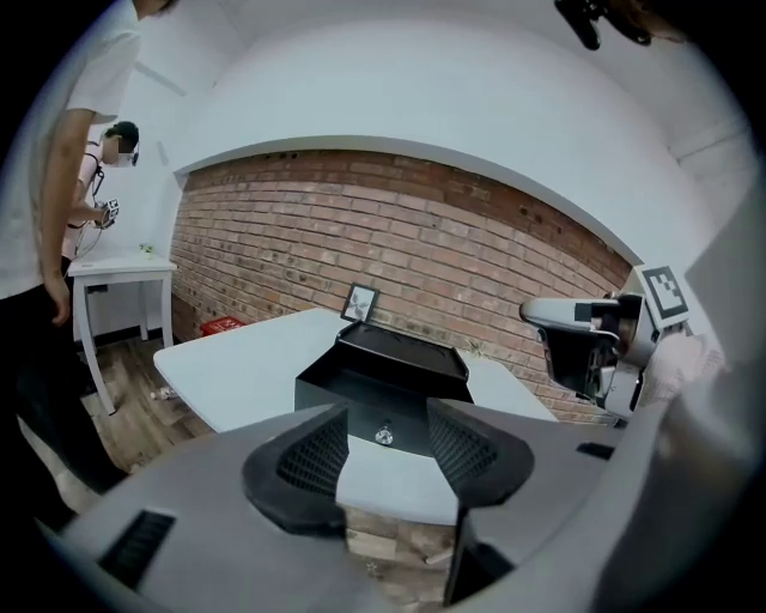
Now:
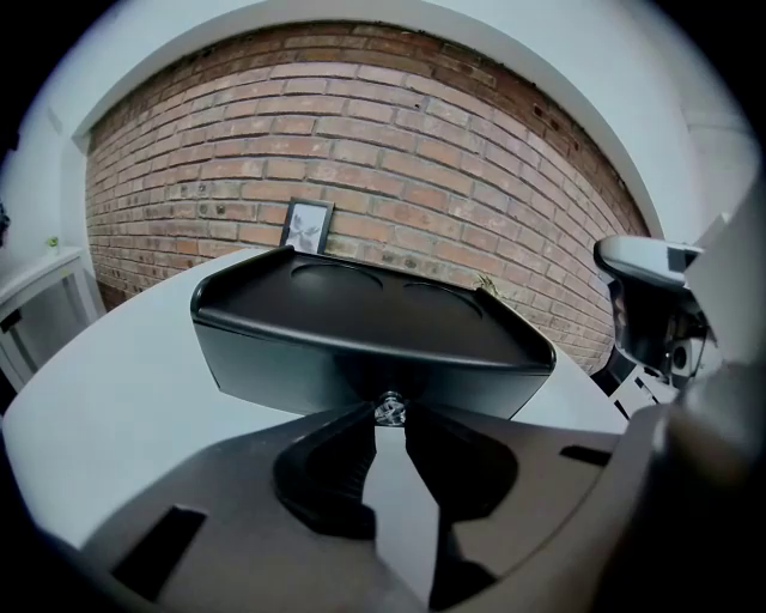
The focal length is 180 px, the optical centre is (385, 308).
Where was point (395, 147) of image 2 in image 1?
[419, 256]
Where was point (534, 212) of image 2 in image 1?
[521, 292]
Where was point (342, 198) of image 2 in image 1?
[384, 286]
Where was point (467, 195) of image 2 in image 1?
[466, 286]
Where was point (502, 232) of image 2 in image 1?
[494, 310]
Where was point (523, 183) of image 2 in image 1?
[511, 272]
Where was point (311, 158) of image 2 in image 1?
[367, 259]
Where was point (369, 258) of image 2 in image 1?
[398, 325]
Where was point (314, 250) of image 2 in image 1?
[363, 317]
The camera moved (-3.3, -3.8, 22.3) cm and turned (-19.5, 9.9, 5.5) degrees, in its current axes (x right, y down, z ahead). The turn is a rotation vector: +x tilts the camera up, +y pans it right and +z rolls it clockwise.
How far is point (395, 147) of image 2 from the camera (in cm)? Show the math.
In image 1: (419, 256)
Lens distortion: too large to triangulate
Depth ≈ 34.0 cm
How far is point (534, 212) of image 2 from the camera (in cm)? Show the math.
In image 1: (521, 292)
Lens distortion: too large to triangulate
Depth ≈ 40.8 cm
